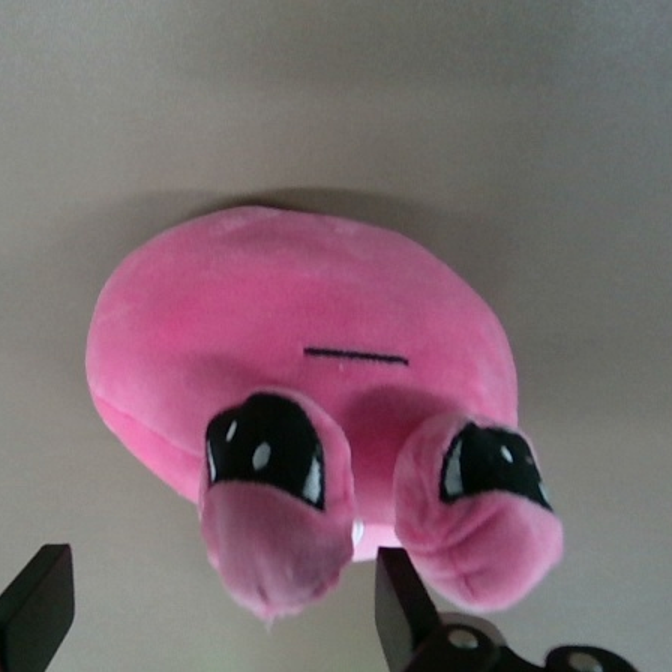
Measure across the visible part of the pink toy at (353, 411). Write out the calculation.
Physical span ≈ 14.3 cm
Edge pixels: (151, 470), (512, 366)
Span in pixels = √((512 - 151)² + (470 - 366)²) = 376 px
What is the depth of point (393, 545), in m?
0.196
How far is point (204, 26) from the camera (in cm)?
24.6
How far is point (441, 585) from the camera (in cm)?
16.3
